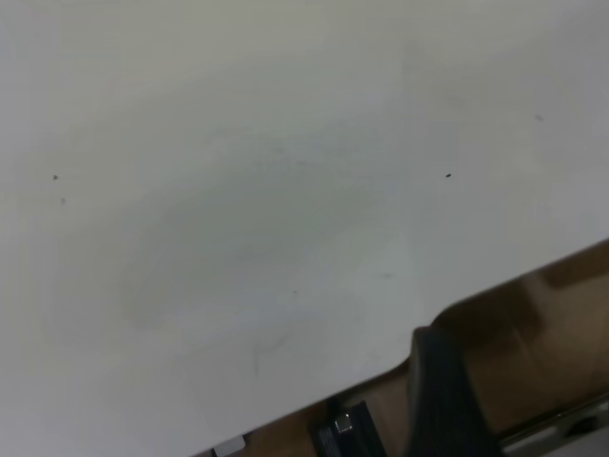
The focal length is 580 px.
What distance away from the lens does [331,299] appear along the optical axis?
16.27 inches

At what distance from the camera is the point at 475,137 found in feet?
1.456

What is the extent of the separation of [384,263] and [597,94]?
0.211 meters

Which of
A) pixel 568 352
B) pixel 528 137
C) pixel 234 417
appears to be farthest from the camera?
pixel 568 352

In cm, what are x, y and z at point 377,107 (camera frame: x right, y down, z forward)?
(5.6, -9.4, 45.5)

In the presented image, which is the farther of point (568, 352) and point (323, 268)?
point (568, 352)

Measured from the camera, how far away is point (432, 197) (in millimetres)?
432

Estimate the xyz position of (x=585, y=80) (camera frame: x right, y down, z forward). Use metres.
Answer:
(0.216, -0.114, 0.454)

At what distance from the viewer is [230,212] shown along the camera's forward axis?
1.428 feet

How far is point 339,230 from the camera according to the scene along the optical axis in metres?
0.428

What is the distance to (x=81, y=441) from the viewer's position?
0.394 metres

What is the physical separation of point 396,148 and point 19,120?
29.2cm

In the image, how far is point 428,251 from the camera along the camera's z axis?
0.420m

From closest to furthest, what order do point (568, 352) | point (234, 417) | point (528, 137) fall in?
point (234, 417), point (528, 137), point (568, 352)

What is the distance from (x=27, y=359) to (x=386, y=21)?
1.216 ft

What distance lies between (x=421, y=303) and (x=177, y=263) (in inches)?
6.96

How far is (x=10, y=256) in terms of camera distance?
432 mm

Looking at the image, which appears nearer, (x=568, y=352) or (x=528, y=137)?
(x=528, y=137)

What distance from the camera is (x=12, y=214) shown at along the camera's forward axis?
44.2 cm

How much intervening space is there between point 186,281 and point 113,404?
0.313 feet

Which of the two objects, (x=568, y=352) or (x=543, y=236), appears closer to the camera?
(x=543, y=236)

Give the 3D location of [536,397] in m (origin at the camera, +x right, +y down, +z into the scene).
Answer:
(0.489, 0.356, 1.235)

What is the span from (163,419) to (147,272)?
103mm
